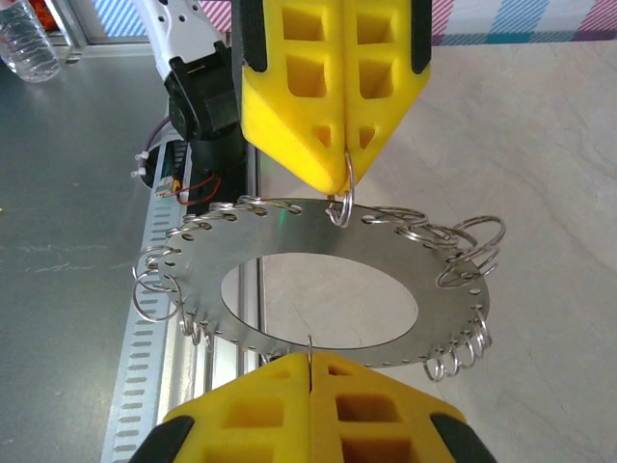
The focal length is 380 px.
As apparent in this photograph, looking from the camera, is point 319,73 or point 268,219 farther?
point 268,219

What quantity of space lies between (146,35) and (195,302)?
0.656 meters

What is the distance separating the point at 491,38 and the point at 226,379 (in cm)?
76.2

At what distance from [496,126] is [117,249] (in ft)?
1.745

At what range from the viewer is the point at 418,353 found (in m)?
0.180

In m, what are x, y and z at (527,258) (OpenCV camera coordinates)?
(0.252, 0.029, 0.423)

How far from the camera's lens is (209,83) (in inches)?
14.60

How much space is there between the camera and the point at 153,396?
338 millimetres

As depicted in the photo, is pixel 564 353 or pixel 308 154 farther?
pixel 564 353

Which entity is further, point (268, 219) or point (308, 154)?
point (268, 219)

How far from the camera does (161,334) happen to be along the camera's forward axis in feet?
1.212

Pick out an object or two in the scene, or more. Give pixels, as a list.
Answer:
- flat silver keyring disc (318, 231)

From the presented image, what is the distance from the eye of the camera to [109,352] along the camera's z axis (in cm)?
35.9

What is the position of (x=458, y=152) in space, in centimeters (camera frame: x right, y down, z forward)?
(21.1, -10.9, 51.5)

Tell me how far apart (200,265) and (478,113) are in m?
0.548

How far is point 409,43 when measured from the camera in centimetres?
9.8

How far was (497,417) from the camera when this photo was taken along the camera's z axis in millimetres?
333

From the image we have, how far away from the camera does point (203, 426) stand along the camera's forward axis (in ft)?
0.202
